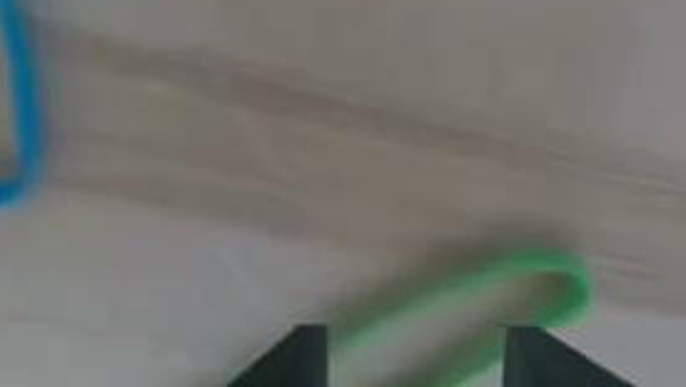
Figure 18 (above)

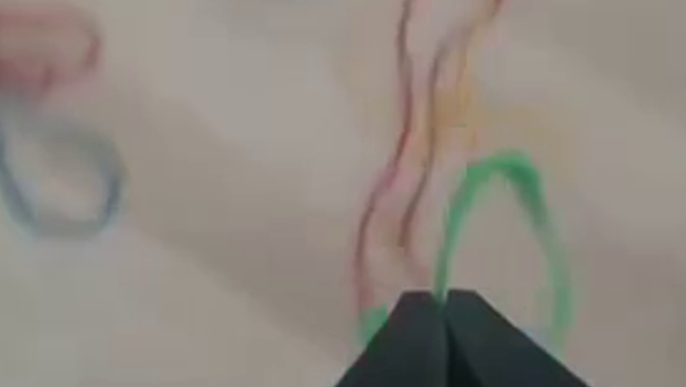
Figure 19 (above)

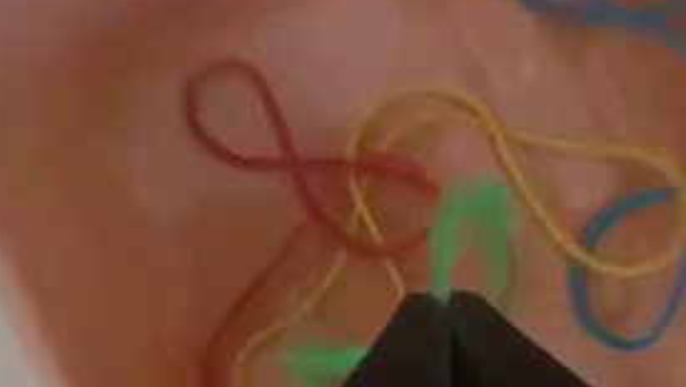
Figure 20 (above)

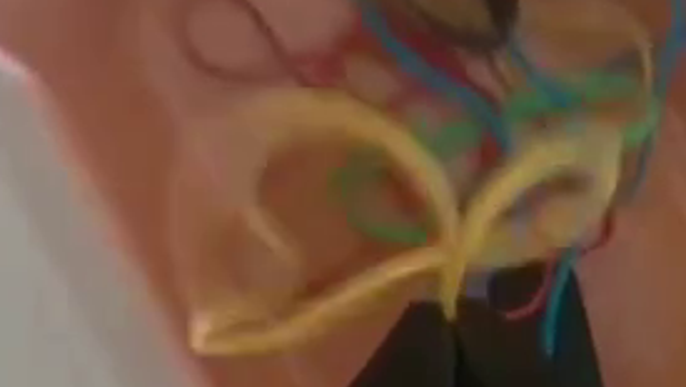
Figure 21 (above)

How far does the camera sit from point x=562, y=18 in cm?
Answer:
19.8 cm.
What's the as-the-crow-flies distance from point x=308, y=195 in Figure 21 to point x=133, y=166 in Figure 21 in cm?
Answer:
4.4 cm.
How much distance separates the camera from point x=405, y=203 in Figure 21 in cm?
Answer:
19.7 cm.
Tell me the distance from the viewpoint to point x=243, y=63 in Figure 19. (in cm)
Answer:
29.9 cm.
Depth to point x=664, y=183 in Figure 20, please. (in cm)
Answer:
17.3 cm.
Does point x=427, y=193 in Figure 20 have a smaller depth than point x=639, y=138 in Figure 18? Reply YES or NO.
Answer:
NO.
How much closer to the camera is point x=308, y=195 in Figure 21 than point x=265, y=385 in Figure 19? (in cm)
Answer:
9.7 cm.
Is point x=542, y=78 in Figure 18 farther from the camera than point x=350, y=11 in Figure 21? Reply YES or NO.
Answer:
NO.
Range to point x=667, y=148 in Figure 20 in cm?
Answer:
17.0 cm.
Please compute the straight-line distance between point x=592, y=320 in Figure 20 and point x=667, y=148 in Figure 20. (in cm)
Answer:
4.0 cm.
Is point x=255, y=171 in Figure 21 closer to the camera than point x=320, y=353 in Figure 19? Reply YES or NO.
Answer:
YES.
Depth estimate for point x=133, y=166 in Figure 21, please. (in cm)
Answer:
20.0 cm.
